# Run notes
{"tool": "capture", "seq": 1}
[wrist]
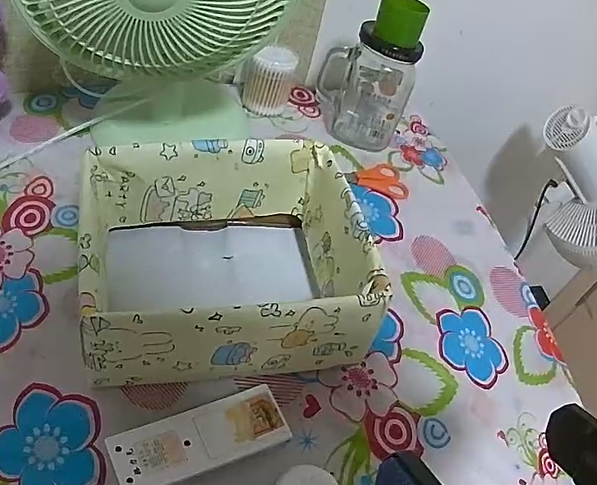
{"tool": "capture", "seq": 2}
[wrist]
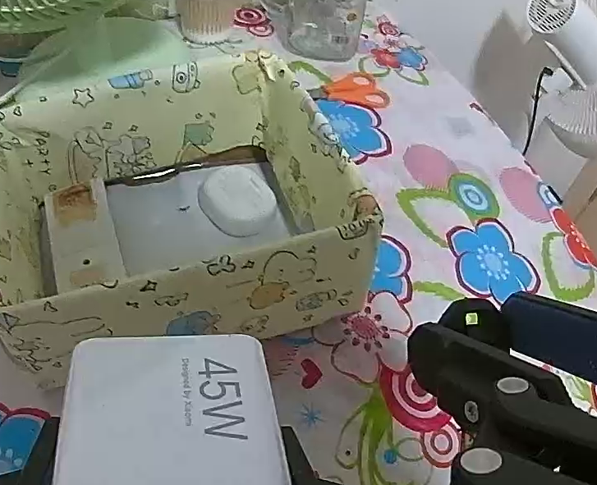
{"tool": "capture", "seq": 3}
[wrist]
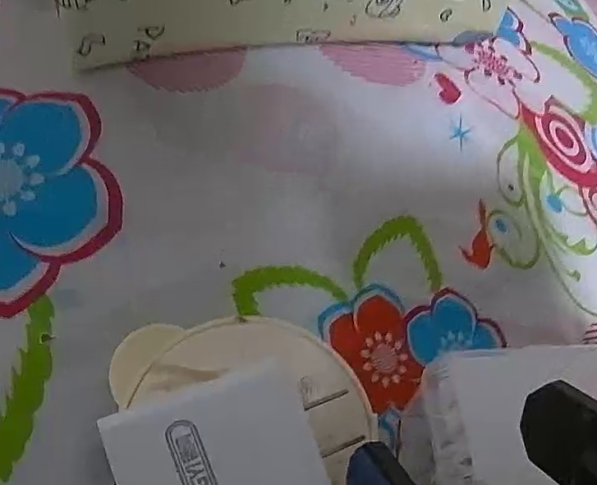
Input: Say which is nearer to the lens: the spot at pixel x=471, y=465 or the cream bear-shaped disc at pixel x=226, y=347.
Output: spot at pixel x=471, y=465
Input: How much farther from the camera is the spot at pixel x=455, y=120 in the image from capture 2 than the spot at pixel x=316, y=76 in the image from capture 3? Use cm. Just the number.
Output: 27.2
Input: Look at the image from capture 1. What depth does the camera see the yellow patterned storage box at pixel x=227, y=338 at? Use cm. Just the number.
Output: 30.4
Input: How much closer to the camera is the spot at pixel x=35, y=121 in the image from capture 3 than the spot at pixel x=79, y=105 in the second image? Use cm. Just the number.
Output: 11.9
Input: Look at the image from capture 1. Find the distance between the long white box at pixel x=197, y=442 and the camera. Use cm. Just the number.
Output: 30.7
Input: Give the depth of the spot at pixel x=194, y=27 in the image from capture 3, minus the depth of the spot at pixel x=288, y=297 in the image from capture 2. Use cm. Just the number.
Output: -8.2
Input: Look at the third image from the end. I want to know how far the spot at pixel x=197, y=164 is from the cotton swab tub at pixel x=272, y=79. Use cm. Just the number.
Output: 22.3
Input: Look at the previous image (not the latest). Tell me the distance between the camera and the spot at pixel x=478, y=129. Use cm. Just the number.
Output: 47.7
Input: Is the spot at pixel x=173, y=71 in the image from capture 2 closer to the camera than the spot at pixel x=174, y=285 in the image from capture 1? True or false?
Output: true
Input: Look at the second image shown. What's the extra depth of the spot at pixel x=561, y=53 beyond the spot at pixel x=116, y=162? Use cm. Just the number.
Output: 31.3
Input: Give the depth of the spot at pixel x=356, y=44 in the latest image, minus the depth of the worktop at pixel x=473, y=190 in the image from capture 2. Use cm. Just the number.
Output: -19.8
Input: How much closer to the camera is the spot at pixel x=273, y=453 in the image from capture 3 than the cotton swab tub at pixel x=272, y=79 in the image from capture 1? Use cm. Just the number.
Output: 45.8
